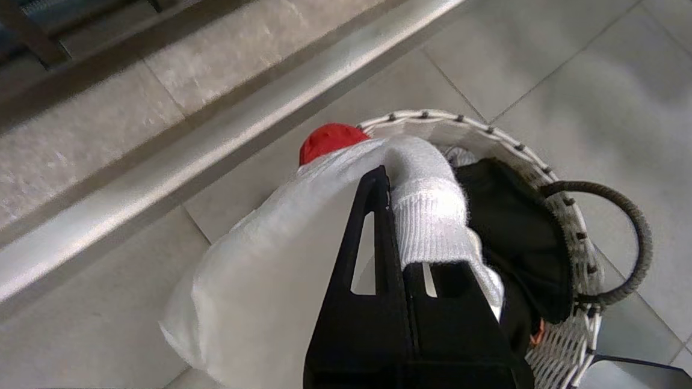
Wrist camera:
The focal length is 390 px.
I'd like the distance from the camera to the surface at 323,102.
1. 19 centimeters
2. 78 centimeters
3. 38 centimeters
2

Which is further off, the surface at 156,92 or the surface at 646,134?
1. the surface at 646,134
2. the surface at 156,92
1

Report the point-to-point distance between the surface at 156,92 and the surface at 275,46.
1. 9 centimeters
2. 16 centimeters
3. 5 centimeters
2

